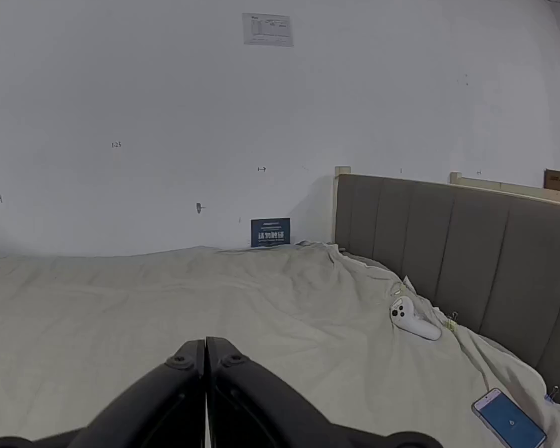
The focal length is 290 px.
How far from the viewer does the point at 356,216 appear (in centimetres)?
103.4

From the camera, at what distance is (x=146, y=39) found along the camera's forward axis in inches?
36.91

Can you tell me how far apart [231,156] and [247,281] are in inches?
22.41

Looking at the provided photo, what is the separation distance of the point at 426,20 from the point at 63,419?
2.181 m

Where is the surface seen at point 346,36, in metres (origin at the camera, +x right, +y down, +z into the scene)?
(0.375, -0.895, 1.192)

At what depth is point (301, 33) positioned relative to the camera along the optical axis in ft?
3.704

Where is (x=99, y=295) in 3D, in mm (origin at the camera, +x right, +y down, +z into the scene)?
(-483, 203, 652)

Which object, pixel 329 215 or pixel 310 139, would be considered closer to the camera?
pixel 310 139

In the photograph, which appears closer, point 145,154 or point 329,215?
point 145,154

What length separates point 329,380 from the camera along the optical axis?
43.3cm

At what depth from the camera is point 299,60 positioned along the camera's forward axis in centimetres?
115.1

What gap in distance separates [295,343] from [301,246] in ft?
2.229

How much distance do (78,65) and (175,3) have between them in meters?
0.510

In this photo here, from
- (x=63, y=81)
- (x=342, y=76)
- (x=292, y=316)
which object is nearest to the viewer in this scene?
(x=292, y=316)

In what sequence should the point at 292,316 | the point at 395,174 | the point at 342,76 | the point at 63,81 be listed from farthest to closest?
the point at 395,174 → the point at 342,76 → the point at 63,81 → the point at 292,316

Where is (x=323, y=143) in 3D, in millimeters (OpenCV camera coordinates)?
(203, -358, 1253)

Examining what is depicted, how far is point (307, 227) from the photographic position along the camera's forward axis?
1.305 meters

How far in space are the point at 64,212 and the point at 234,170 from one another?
76.5cm

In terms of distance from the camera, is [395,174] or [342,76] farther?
[395,174]

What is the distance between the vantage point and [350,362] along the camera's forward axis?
47.5 cm

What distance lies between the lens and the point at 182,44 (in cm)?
99.2

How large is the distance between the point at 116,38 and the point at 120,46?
4.9 cm

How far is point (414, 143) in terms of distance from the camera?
1398 mm
